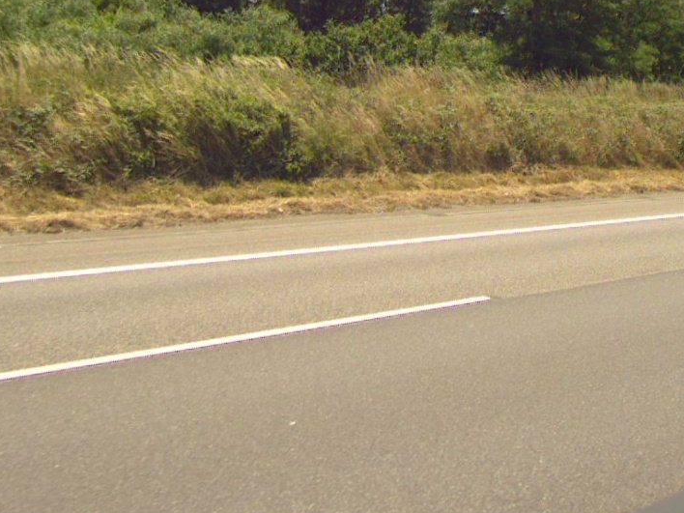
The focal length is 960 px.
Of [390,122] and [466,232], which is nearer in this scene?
[466,232]

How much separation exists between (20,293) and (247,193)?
8.84 meters

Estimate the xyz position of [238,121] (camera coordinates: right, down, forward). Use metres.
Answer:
(-2.04, -2.53, 18.56)

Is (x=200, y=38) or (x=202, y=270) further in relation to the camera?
(x=200, y=38)

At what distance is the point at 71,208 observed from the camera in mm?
15338

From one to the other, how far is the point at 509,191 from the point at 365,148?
3.34 meters

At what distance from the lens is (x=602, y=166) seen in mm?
25098

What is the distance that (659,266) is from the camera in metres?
10.7

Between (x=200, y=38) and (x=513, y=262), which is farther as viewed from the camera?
(x=200, y=38)

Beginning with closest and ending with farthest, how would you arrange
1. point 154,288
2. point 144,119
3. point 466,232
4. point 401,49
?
point 154,288 → point 466,232 → point 144,119 → point 401,49

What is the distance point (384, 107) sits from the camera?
2209cm

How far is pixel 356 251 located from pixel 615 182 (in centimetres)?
1387

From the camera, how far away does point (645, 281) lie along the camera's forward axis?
31.5ft

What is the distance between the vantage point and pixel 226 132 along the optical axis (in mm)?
18396

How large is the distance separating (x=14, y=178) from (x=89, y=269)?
17.6ft

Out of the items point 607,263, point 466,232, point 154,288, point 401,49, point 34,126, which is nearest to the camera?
point 154,288

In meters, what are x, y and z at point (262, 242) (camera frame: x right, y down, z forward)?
(-1.07, -0.19, 12.98)

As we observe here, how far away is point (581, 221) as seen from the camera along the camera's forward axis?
16.0 meters

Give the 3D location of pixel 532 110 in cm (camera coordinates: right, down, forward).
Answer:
(497, -363, 2471)

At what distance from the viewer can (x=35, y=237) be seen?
534 inches

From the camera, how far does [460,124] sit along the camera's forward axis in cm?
2345

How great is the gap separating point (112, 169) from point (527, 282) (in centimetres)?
941

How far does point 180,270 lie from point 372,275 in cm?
206
